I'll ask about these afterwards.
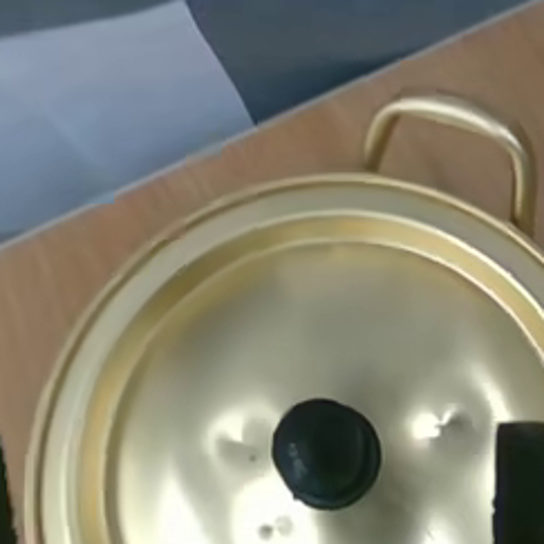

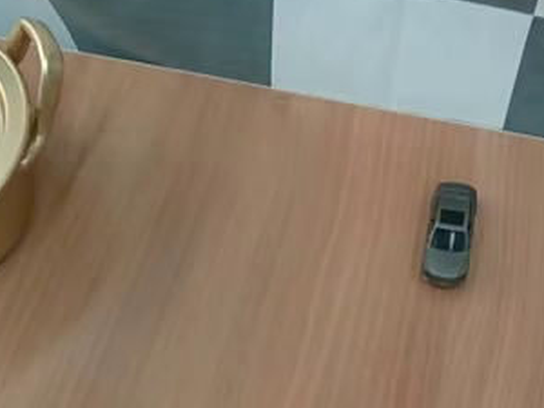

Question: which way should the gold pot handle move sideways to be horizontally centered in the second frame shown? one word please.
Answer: right

